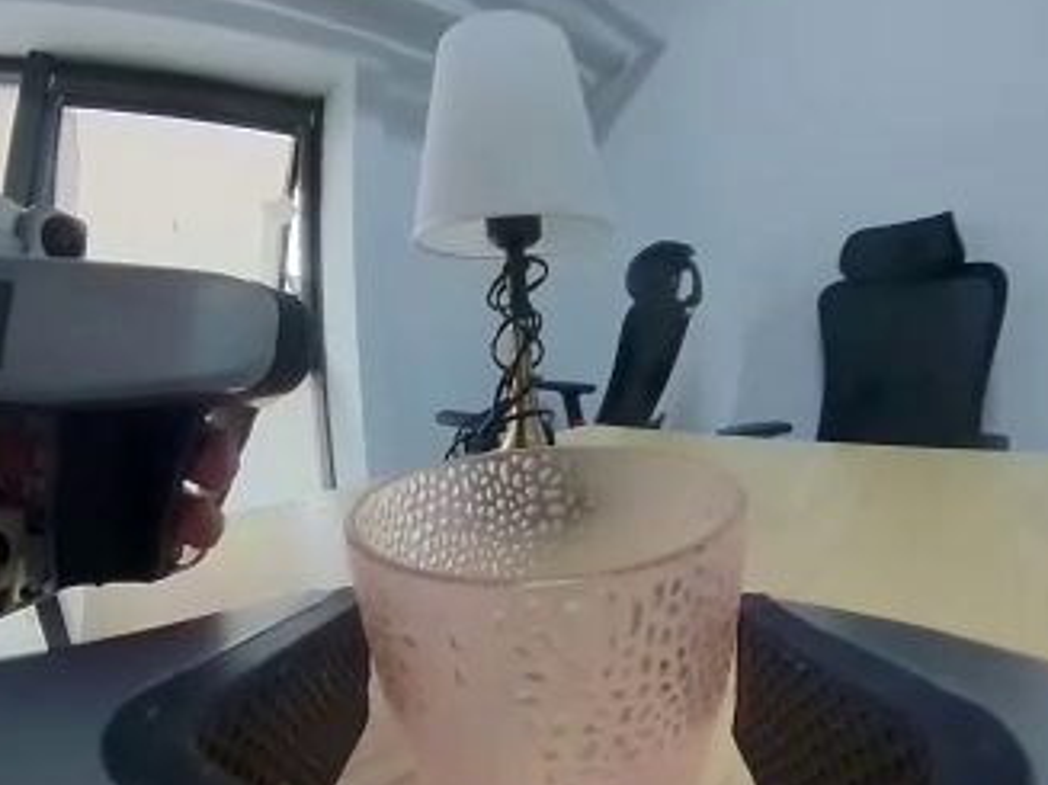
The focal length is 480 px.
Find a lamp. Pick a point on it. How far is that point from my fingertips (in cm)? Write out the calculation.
Where the fingertips would meet: pixel (504, 590), depth ≈ 10.7 cm
Lamp: pixel (514, 168), depth ≈ 30.6 cm
Forward = object depth - fingertip depth = 30.6 - 10.7 = 19.9 cm
Right of the fingertips ≈ -0.6 cm
Down from the fingertips ≈ -18.1 cm
Total distance = √(forward² + right² + down²) = √(19.9² + (-0.6)² + (-18.1)²) = 26.9 cm
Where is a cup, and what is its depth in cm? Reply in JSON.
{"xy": [549, 600], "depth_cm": 6.2}
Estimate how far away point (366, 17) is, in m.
1.33
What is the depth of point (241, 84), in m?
1.31
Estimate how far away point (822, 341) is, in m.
1.24
